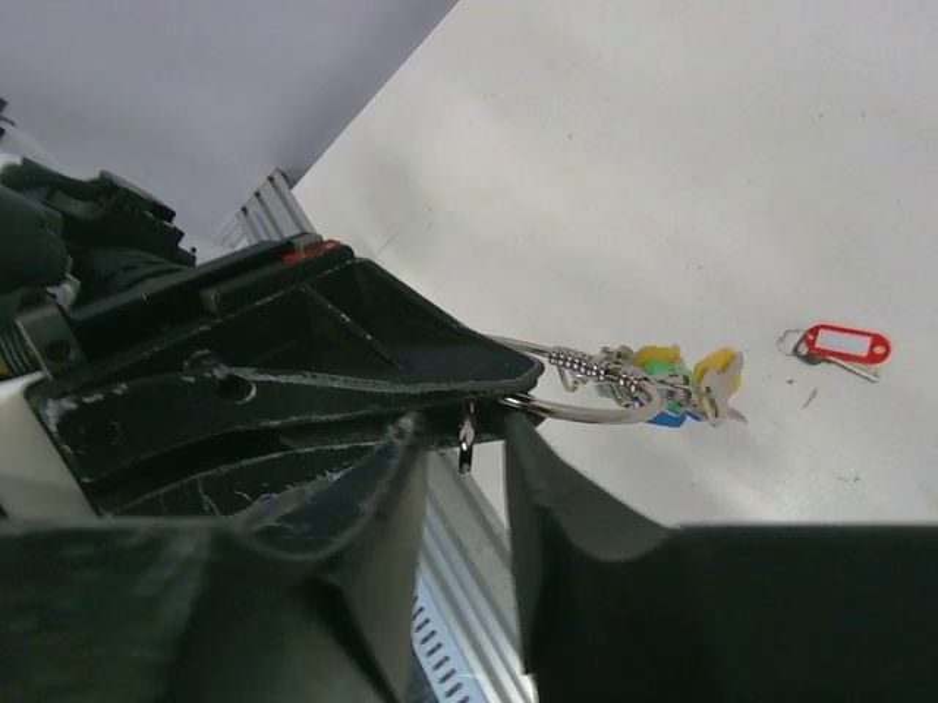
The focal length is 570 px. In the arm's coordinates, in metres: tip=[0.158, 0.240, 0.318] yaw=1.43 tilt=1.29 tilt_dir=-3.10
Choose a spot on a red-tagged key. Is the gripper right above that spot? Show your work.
Red-tagged key: pixel (839, 346)
Going straight down, the gripper lands at: (485, 431)
Error right in the picture ≈ 0.106 m
Error up in the picture ≈ 0.103 m
Picture right, in the arm's axes = (cos(yaw), sin(yaw)) = (cos(1.43), sin(1.43)) = (0.140, 0.990)
Picture up, in the arm's axes = (-sin(yaw), cos(yaw)) = (-0.990, 0.140)
Move = error right * picture right + error up * picture up = 0.106 * (0.140, 0.990) + 0.103 * (-0.990, 0.140) = (-0.087, 0.119) m
New position = tip + move = (0.158, 0.240) + (-0.087, 0.119) = (0.071, 0.359) m
Length of the move = sqrt((-0.087)^2 + 0.119^2) = 0.147 m
Lined up (within 0.02 m)? 0.147 >= 0.02, so no
